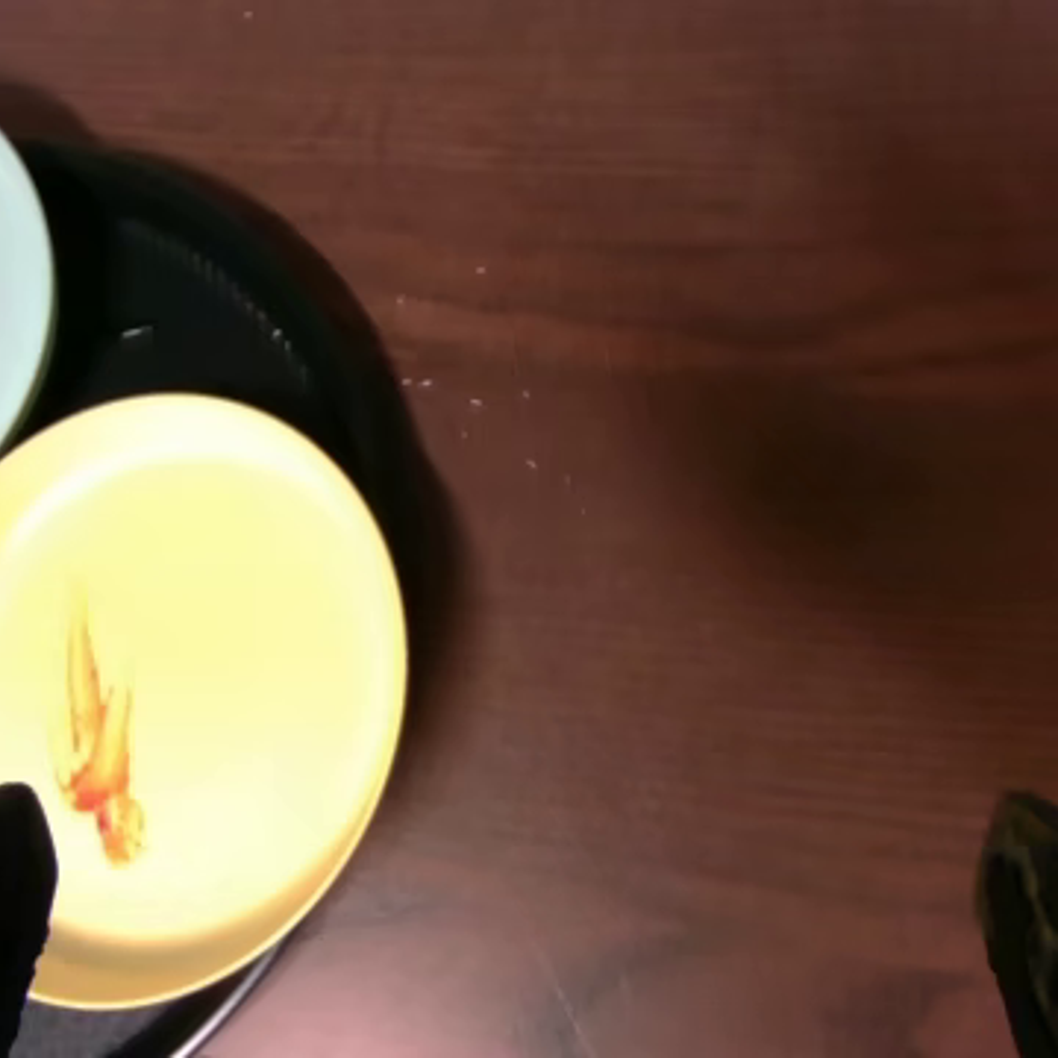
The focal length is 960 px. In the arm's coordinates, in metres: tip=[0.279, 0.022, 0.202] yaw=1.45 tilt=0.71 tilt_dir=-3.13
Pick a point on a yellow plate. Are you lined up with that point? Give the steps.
Yellow plate: at (142, 659)
Where the gripper would land, going straight down: (578, 818)
Offset right in the image: about -0.140 m
Offset up in the image: about 0.048 m
Image right, in the arm's axes = (cos(yaw), sin(yaw)) = (cos(1.45), sin(1.45)) = (0.121, 0.993)
Image up, in the arm's axes = (-sin(yaw), cos(yaw)) = (-0.993, 0.121)
Move = offset right * image right + offset up * image up = -0.140 * (0.121, 0.993) + 0.048 * (-0.993, 0.121) = (-0.065, -0.133) m
Goal = tip + move = (0.279, 0.022) + (-0.065, -0.133) = (0.214, -0.111) m
Distance to move = sqrt((-0.065)^2 + (-0.133)^2) = 0.148 m
Lined up (within 0.02 m)? 0.148 >= 0.02, so no
